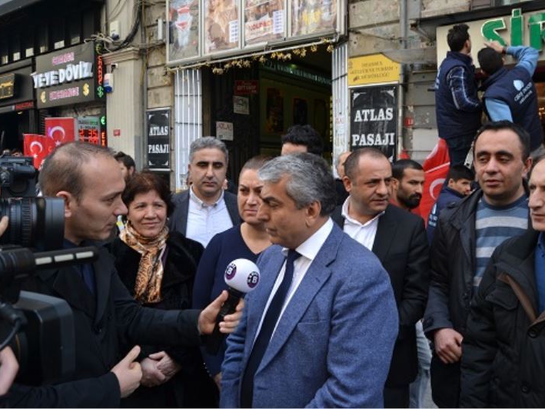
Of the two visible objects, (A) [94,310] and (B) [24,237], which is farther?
(A) [94,310]

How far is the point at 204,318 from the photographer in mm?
2444

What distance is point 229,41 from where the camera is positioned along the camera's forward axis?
941 centimetres

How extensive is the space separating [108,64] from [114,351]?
34.9 feet

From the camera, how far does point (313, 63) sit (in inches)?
464

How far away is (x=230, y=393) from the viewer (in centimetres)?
235

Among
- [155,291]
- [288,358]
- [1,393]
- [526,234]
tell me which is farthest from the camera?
[155,291]

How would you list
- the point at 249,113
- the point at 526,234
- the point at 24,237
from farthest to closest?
the point at 249,113 → the point at 526,234 → the point at 24,237

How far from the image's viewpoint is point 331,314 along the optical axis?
2.02 meters

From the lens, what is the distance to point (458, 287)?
2.86 m

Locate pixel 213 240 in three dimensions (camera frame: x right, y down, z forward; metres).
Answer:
(-0.36, 0.22, 3.20)

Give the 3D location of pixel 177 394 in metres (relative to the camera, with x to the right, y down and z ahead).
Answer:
(-0.55, 1.09, 3.06)

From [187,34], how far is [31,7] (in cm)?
555

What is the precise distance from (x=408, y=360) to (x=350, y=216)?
915mm

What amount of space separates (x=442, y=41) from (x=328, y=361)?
5.46m

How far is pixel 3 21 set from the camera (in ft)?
47.4

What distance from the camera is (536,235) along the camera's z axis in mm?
2438

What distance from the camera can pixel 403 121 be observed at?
7.36 metres

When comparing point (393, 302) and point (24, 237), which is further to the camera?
point (393, 302)

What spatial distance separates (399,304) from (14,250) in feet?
7.32

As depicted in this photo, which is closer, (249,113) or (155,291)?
(155,291)

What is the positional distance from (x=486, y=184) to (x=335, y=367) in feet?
4.87

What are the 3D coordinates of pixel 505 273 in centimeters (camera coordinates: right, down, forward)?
(103, 31, 238)
